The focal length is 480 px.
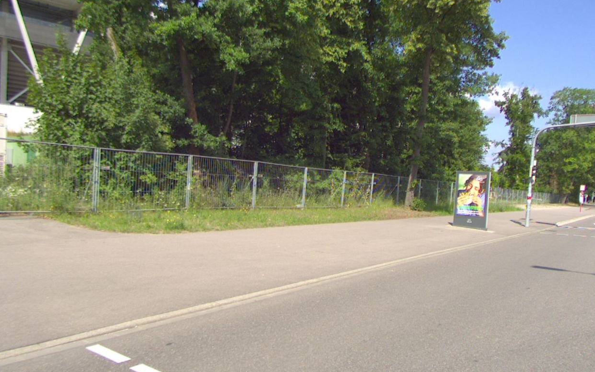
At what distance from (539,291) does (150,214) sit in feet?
36.0

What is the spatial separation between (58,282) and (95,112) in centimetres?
1009

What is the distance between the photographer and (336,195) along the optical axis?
86.0 feet

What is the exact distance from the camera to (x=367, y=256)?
34.2 ft

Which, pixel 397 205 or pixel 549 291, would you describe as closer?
pixel 549 291

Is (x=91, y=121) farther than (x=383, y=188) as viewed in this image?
No

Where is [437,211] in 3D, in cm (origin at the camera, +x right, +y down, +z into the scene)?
(803, 142, 2784)

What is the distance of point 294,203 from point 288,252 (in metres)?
11.7

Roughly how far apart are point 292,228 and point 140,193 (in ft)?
18.8

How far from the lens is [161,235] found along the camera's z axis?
36.6 feet

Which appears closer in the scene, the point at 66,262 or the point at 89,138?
the point at 66,262

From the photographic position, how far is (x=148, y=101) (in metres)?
18.6

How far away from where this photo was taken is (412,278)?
27.3 ft

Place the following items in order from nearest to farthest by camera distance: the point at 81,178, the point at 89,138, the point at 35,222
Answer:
the point at 35,222
the point at 89,138
the point at 81,178

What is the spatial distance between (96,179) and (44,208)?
1.55 m

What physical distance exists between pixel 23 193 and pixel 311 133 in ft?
52.8

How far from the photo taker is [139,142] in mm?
16050

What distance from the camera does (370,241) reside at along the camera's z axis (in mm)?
13159

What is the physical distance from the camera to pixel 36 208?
13.2 metres

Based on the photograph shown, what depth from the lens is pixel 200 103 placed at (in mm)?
19812

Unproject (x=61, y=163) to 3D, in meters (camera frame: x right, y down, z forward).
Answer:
(-7.38, -0.68, 14.67)

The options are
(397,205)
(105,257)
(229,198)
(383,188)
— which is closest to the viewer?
(105,257)

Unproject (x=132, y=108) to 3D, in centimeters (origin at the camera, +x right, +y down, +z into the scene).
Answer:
(-631, -286, 1812)
